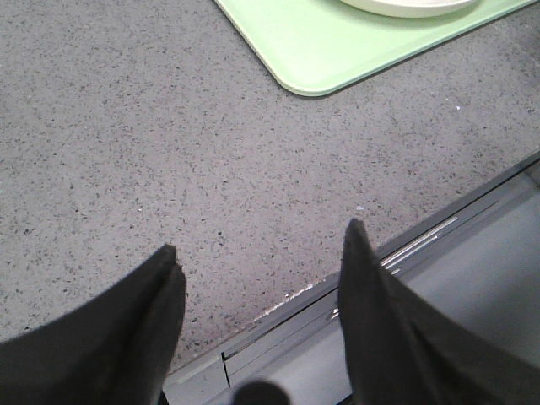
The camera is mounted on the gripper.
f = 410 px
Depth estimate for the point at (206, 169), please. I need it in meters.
0.31 meters
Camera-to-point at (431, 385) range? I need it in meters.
0.07 meters
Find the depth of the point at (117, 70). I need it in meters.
0.35 meters
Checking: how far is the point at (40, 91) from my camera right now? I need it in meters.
0.34 meters
